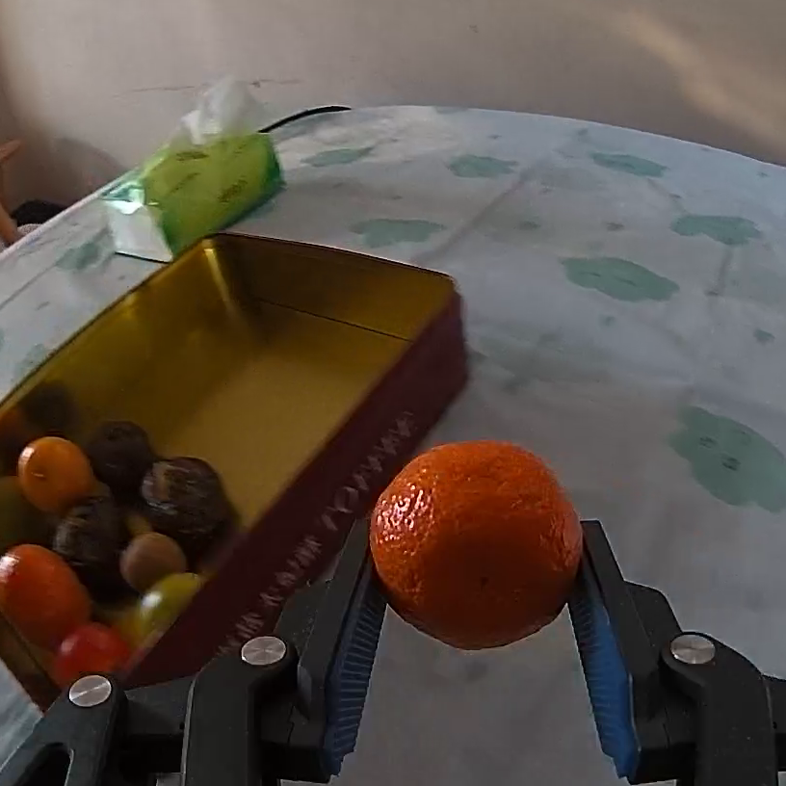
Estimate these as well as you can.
Name the side of the orange at (477, 533) where the red tomato at (91, 650) is, right or left. left
If the photo were rotated a quarter turn clockwise, would the red tomato at (91, 650) end up nearer the top or bottom? top
With two side-by-side cameras at this spot, which would have the smaller pixel offset between views: the red tomato at (91, 650) or the orange at (477, 533)? the red tomato
